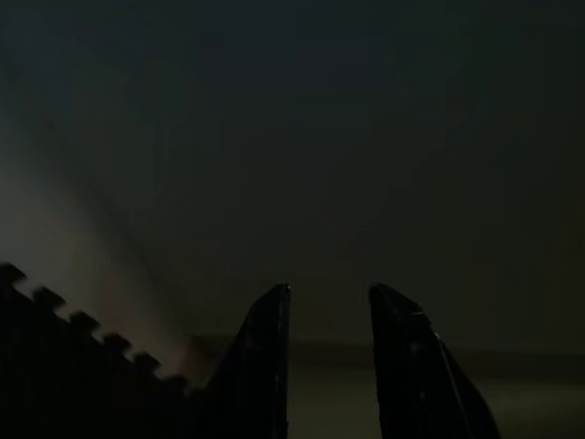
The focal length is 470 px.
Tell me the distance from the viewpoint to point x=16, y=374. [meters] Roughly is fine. Its depth is about 0.45 meters.
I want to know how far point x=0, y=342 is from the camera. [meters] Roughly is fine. It's 0.45 meters away.
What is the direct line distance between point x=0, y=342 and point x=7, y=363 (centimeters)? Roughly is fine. They're about 2 centimeters apart.
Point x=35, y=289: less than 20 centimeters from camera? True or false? false
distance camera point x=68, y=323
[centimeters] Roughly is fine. Approximately 51 centimeters.
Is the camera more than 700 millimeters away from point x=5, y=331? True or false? false
